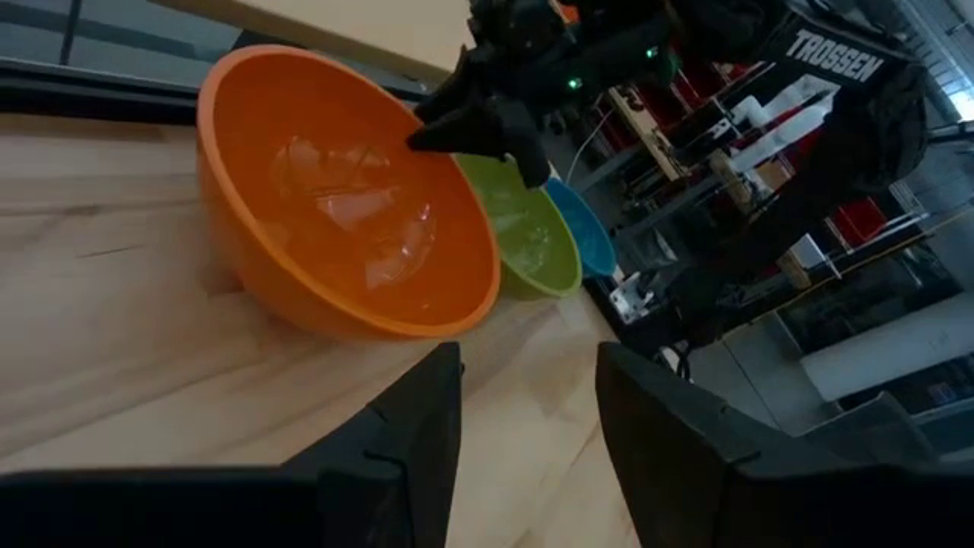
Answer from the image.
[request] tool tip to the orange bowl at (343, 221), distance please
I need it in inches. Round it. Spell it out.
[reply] twelve inches
